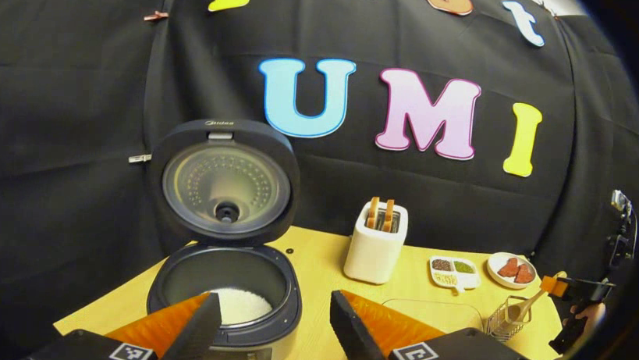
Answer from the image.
sensor-to-spot at pixel (93, 279) distance (cm) = 59.9
the spot at pixel (228, 136) z distance from camera (cm) = 30.5
the spot at pixel (261, 354) camera range (cm) = 24.6
the spot at pixel (400, 105) depth (cm) = 75.7
dist the spot at pixel (261, 354) to the spot at pixel (228, 136) (cm) = 33.8
real distance the spot at pixel (275, 26) to the spot at pixel (369, 109) (cm) = 49.3
the spot at pixel (340, 165) / the spot at pixel (93, 279) distance (cm) = 109.7
the spot at pixel (340, 165) depth value (cm) = 83.5
